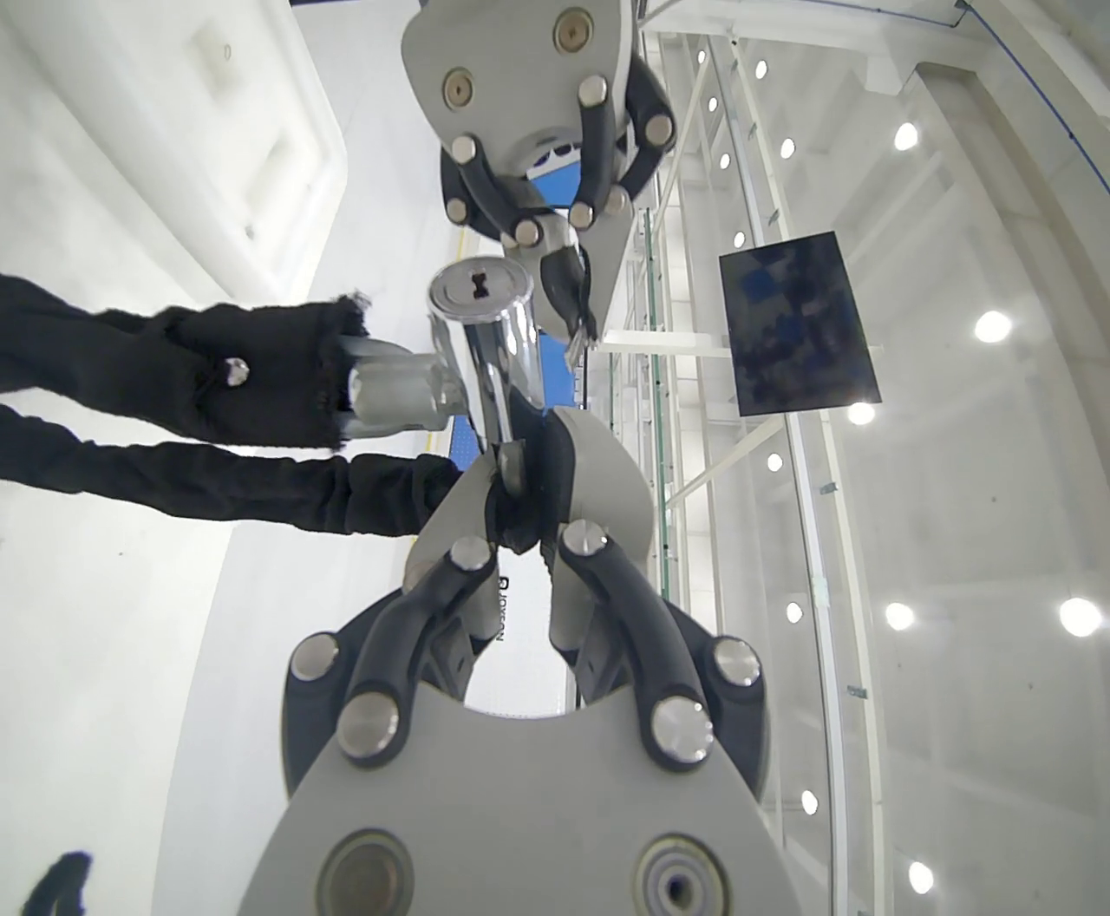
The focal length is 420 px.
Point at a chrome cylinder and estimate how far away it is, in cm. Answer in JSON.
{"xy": [483, 325], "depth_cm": 7.8}
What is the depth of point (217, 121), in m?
0.277
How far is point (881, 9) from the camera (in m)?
3.071
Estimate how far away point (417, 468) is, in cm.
16.7
